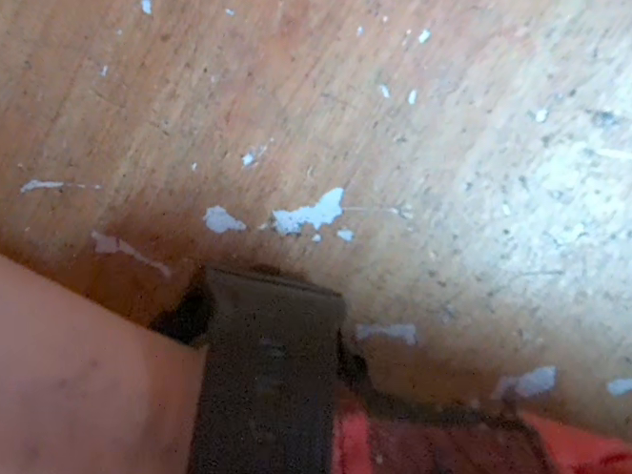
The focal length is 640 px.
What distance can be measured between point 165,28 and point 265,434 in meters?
0.084

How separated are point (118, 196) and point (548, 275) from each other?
0.332 feet

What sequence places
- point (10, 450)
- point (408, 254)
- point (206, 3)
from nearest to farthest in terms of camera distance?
1. point (10, 450)
2. point (206, 3)
3. point (408, 254)

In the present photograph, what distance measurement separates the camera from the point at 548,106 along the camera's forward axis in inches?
5.82

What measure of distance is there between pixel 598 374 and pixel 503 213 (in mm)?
44

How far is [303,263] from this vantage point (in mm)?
154

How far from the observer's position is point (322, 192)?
15.0 cm

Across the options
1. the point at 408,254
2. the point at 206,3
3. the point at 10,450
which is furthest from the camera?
the point at 408,254

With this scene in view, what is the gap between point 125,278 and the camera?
15.2 cm

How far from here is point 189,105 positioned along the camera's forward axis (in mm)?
141

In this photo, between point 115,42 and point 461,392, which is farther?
point 461,392

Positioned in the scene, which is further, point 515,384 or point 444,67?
point 515,384

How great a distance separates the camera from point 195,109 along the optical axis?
0.142m

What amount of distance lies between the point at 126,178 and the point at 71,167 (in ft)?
0.044

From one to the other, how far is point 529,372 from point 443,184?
0.159ft

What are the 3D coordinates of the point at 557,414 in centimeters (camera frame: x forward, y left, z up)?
(17.0, -5.6, -3.9)

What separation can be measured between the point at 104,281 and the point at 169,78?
49 millimetres

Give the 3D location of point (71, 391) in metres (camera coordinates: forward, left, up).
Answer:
(0.116, 0.046, -0.026)

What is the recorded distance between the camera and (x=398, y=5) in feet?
0.456

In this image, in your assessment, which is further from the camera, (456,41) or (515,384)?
(515,384)

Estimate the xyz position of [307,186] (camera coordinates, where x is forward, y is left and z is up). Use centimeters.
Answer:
(14.9, 0.3, 1.1)

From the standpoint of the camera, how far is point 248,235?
0.151 meters

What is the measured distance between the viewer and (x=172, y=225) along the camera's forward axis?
0.149 meters
